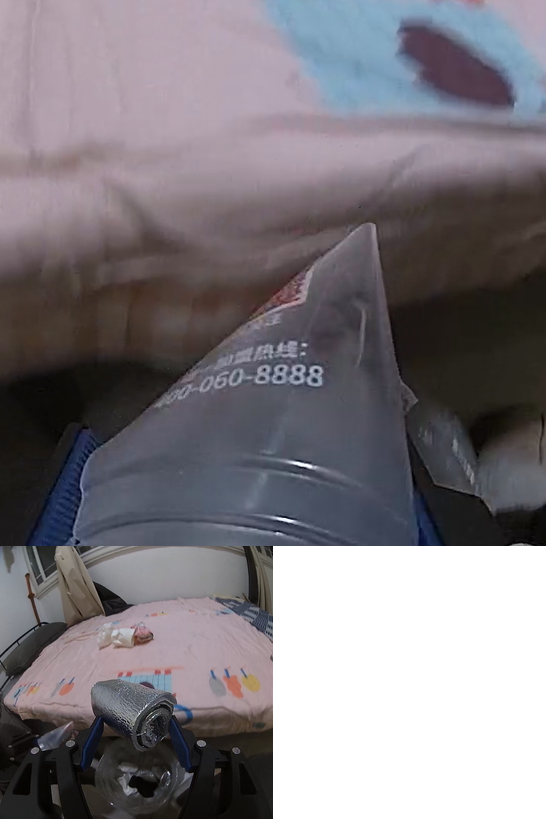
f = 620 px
the spot at pixel (379, 196) depth = 17.6 centimetres
the spot at pixel (391, 231) depth = 18.4 centimetres
the spot at pixel (409, 189) depth = 18.0 centimetres
the spot at pixel (453, 320) depth = 64.4 centimetres
the spot at pixel (270, 253) depth = 16.6 centimetres
the spot at pixel (31, 7) depth = 18.6 centimetres
